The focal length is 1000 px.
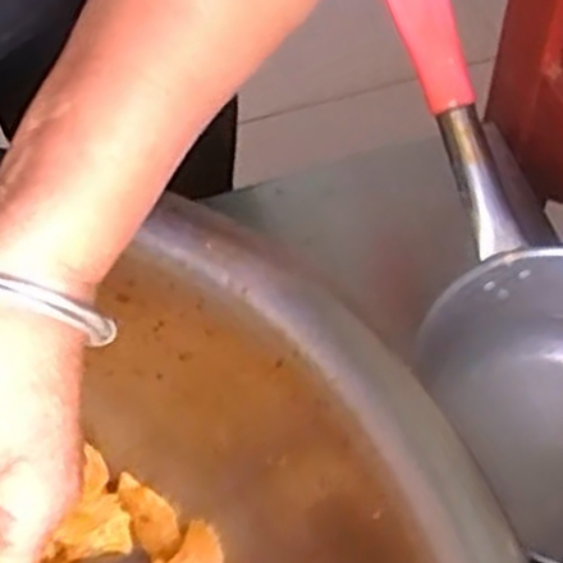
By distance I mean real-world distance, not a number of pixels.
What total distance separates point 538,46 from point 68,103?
1.099ft

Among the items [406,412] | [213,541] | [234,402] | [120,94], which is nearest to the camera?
[120,94]

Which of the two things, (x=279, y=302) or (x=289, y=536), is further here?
(x=289, y=536)

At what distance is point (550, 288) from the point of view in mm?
545

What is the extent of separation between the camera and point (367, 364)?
15.89 inches

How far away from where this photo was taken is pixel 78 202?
353 millimetres

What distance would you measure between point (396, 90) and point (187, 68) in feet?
1.25

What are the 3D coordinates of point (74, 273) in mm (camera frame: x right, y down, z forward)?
(-70, -4, 359)

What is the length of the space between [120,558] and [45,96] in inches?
9.79

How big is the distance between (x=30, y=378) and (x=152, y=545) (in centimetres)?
21.0

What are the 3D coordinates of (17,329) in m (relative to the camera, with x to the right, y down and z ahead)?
(-0.085, 0.014, 0.347)

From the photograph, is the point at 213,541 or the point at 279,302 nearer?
the point at 279,302

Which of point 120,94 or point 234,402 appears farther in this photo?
point 234,402

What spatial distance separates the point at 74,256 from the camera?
0.36 metres

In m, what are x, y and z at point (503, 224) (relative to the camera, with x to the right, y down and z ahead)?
(0.116, -0.029, 0.516)

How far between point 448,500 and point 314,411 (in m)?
0.07

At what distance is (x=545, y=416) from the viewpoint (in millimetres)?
558

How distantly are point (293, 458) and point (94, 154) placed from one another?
0.17 metres

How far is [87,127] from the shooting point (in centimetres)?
35.6

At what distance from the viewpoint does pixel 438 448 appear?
38.6cm

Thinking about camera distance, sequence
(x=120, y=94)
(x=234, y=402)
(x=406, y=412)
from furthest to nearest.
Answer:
(x=234, y=402) > (x=406, y=412) > (x=120, y=94)

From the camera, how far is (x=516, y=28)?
0.61 meters

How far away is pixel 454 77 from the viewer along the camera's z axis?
0.52 metres
